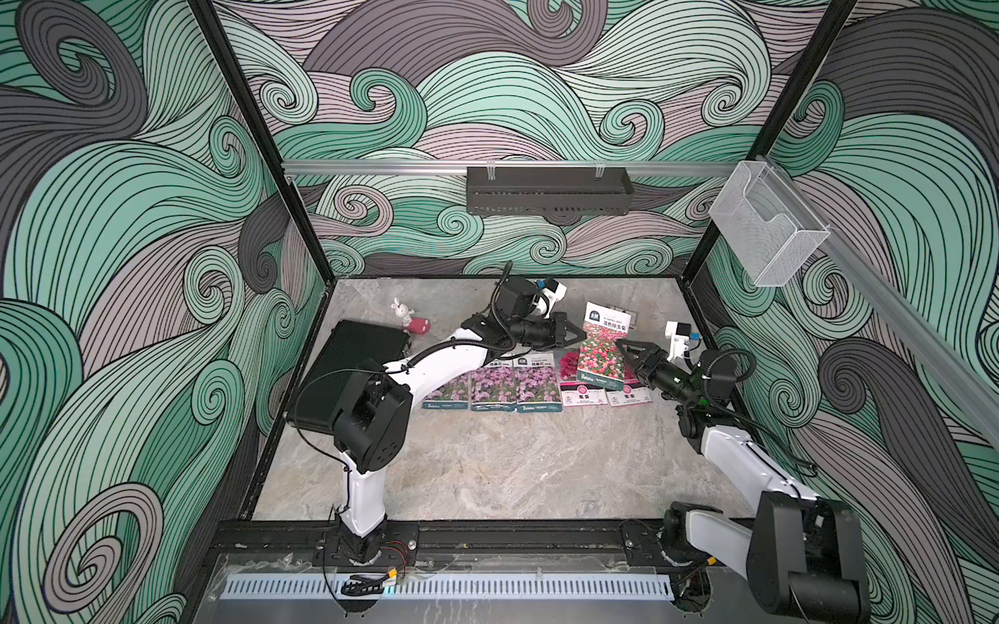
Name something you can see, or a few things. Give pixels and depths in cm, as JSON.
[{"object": "white rabbit figurine", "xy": [402, 310], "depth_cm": 104.7}, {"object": "pink small case", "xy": [417, 325], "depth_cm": 110.2}]
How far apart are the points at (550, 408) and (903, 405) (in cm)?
62.9
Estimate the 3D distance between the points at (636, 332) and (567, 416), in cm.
34.3
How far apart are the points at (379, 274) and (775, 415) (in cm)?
117.9
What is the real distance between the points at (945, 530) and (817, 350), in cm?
33.2
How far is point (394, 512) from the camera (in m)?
0.793
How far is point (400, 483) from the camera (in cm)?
82.7
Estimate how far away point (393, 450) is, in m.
0.519
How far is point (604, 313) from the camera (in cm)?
82.6
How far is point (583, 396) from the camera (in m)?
0.958
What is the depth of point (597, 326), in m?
0.814
